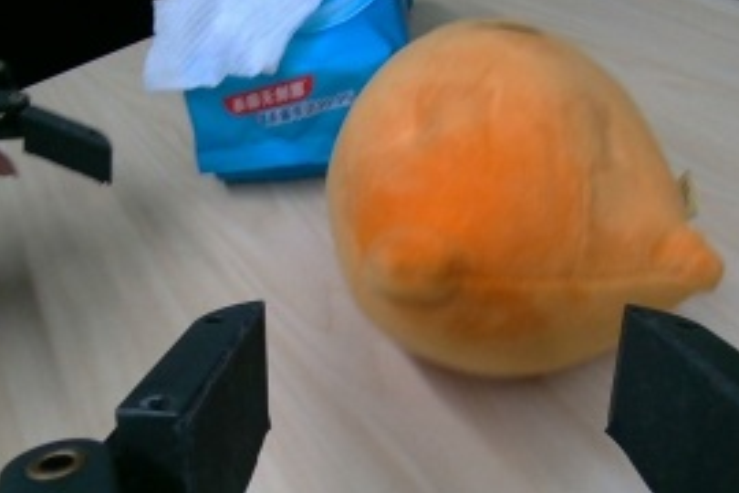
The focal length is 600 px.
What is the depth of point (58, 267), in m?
0.310
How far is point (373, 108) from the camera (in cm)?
19.0
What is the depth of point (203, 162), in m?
0.311
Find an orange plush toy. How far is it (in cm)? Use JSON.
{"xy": [507, 204], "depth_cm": 16.5}
